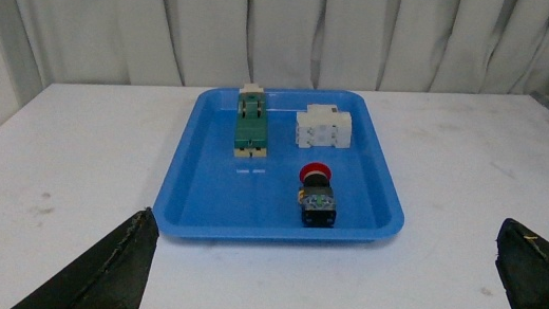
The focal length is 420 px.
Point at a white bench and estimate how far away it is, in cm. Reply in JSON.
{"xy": [50, 184], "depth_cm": 51.8}
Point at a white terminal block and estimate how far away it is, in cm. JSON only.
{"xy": [323, 127], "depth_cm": 58.1}
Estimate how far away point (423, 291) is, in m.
0.394
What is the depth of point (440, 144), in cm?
61.0
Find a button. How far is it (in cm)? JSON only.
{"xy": [317, 193], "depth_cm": 46.3}
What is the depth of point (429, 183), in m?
0.532
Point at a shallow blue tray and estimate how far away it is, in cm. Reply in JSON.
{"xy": [220, 193], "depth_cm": 51.0}
